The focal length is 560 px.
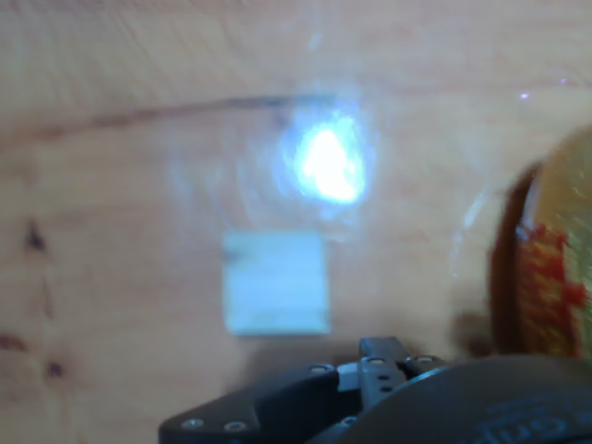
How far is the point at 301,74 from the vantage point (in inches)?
13.00

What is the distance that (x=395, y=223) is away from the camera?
12.86 inches

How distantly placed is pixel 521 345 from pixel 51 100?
31.0 cm

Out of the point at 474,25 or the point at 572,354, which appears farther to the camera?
the point at 474,25

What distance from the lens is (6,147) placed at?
12.99 inches

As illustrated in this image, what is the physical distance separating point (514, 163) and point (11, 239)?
0.298 meters

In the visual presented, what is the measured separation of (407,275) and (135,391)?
0.172m

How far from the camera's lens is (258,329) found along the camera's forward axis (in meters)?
0.275

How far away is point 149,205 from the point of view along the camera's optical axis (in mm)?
328

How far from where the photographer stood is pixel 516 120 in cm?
32.8

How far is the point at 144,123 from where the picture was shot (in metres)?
0.330

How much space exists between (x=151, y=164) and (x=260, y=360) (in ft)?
0.433

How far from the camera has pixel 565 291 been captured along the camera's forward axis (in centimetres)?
24.1

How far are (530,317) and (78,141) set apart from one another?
0.265 metres

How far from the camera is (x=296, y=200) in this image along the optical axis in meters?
0.327

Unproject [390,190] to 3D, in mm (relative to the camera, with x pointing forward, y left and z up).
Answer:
(327, -55, 18)

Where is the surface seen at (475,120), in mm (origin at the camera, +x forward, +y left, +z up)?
(328, -105, 59)

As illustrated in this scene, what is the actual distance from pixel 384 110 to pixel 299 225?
0.084 m

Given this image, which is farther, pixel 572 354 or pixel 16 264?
pixel 16 264

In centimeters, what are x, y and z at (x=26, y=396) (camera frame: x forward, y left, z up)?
(32.2, 15.6, -10.1)
